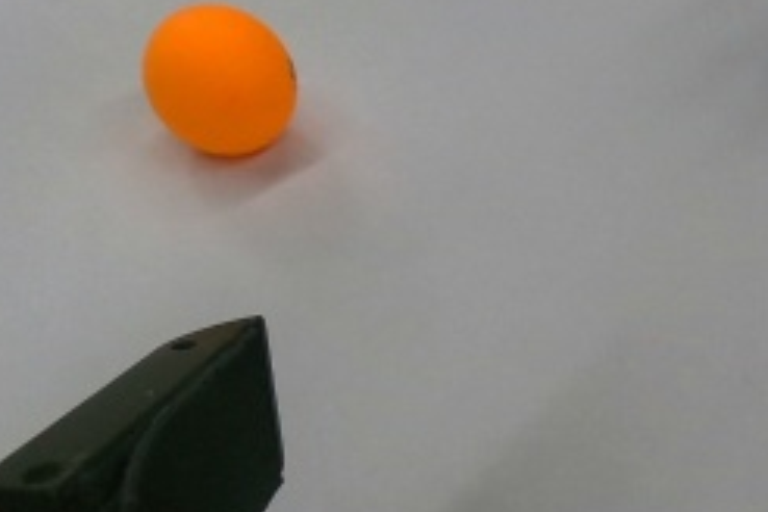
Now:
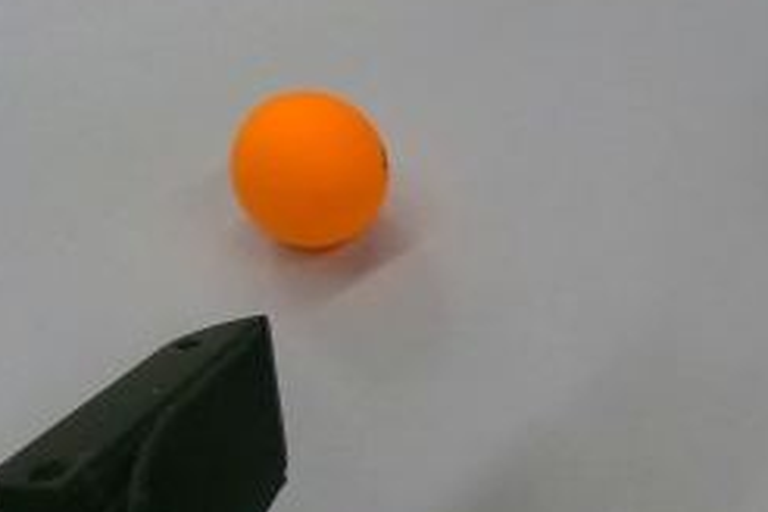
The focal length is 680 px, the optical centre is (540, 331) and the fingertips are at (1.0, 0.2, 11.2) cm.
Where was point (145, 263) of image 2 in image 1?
[64, 176]
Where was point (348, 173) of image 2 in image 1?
[257, 84]
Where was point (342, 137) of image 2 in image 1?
[249, 48]
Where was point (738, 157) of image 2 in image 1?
[628, 80]
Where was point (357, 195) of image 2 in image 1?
[267, 105]
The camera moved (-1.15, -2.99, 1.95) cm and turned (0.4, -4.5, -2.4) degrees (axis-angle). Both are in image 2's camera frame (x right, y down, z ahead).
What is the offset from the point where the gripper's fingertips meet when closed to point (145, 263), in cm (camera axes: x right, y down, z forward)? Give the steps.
Match in image 1: (64, 176)
Lens distortion: small
Corrected for the turn = (64, 176) rotated by (-0.4, 4.5, 2.4) degrees = (147, 171)
Parallax in y = 171 - 263 = -92 px
Pixels from centre = 171 - 331 = -160 px
Depth = (focal length * move down - pixels from centre * move ahead) / parallax = (680 * (-2.99) - (-160) * 1.95) / (-92) = (-2033.2 - (-312)) / (-92) = -1721.2 / (-92) = 18.7 cm
Right of the camera = (x - centre x) * depth / focal length = (145 - 540) * 18.7 / 680 = -10.9 cm
Down from the camera = (y - centre y) * depth / focal length = (263 - 331) * 18.7 / 680 = -1.9 cm
From the fingertips = (right, down, depth) - fingertips = (-10.9, -1.9, 18.7) - (1.0, 0.2, 11.2) = (-11.9, -2.1, 7.5) cm
Between the fingers? no
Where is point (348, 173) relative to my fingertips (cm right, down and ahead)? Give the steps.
Match in image 1: (257, 84)
Lens distortion: small
Corrected for the turn = (257, 84) rotated by (-0.4, 4.5, 2.4) degrees = (328, 86)
Parallax in y = 86 - 173 = -87 px
Pixels from centre = 86 - 331 = -245 px
Depth = (focal length * move down - pixels from centre * move ahead) / parallax = (680 * (-2.99) - (-245) * 1.95) / (-87) = (-2033.2 - (-477.75)) / (-87) = -1555.45 / (-87) = 17.9 cm
Right of the camera = (x - centre x) * depth / focal length = (348 - 540) * 17.9 / 680 = -5.1 cm
Down from the camera = (y - centre y) * depth / focal length = (173 - 331) * 17.9 / 680 = -4.2 cm
From the fingertips = (right, down, depth) - fingertips = (-5.1, -4.2, 17.9) - (1.0, 0.2, 11.2) = (-6.1, -4.4, 6.7) cm
Between the fingers? no
